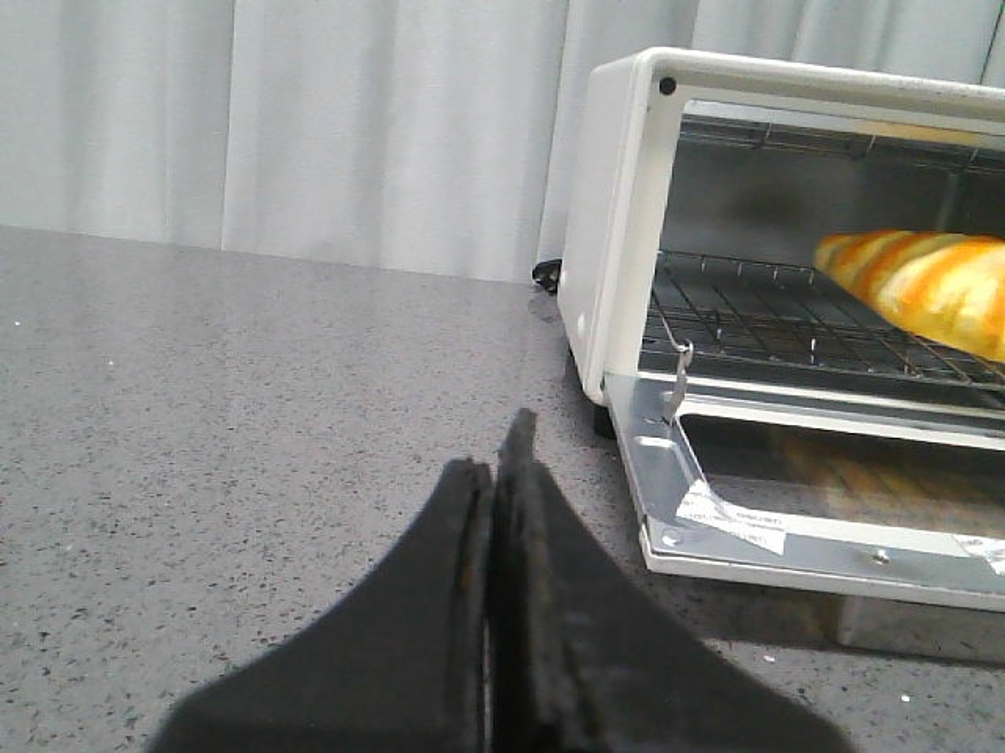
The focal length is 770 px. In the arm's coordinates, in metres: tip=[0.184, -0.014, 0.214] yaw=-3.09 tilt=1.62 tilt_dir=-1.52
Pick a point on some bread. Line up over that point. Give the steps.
Bread: at (933, 283)
Going straight down, the gripper lands at: (500, 565)
Gap right in the image ≈ 0.224 m
Gap up in the image ≈ 0.278 m
Image right, in the arm's axes = (cos(yaw), sin(yaw)) = (cos(-3.09), sin(-3.09)) = (-0.999, -0.052)
Image up, in the arm's axes = (-sin(yaw), cos(yaw)) = (0.052, -0.999)
Move = gap right × image right + gap up × image up = 0.224 × (-0.999, -0.052) + 0.278 × (0.052, -0.999) = (-0.209, -0.289) m
Target = tip + move = (0.184, -0.014) + (-0.209, -0.289) = (-0.025, -0.303) m
Distance to move = √((-0.209)² + (-0.289)²) = 0.357 m
Lined up before the move (within 0.02 m)? 0.357 ≥ 0.02, so no
